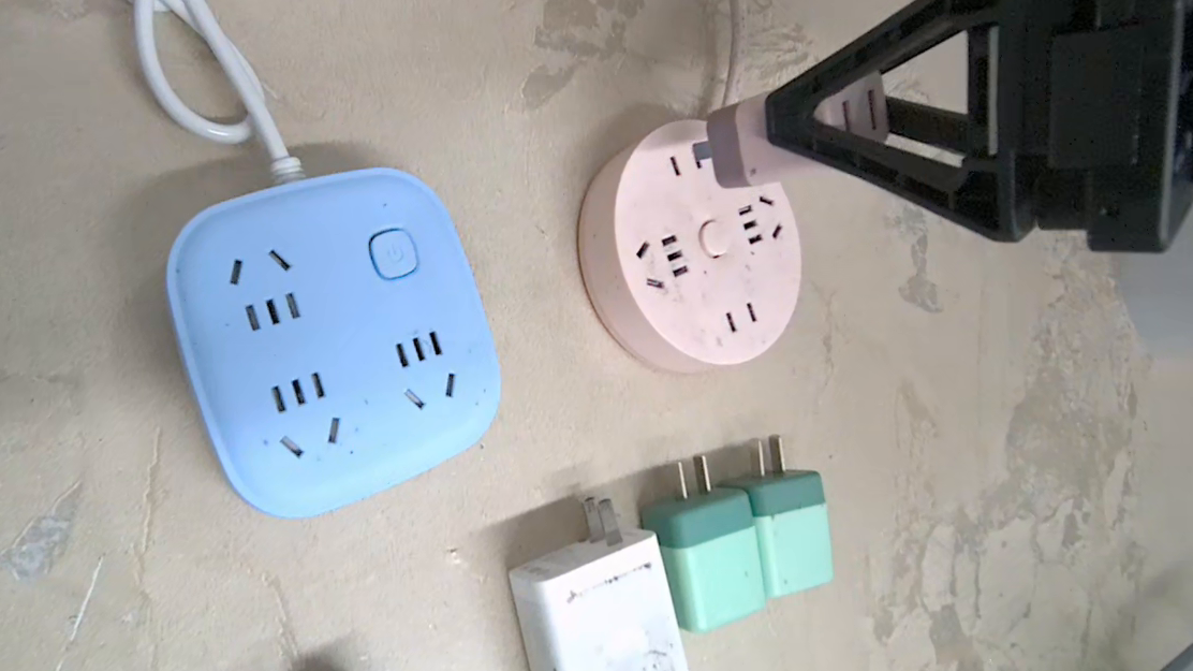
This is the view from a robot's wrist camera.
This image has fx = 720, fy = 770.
If a spotlight sweeping sideways lit the white USB charger at (598,625) first and then the blue square power strip at (320,276), which way was it moving, left or right? Answer: left
To correct an aim that landed on the blue square power strip at (320,276) when the round pink power strip at (691,249) was the target, which way in the image should it move, left or right? Answer: right
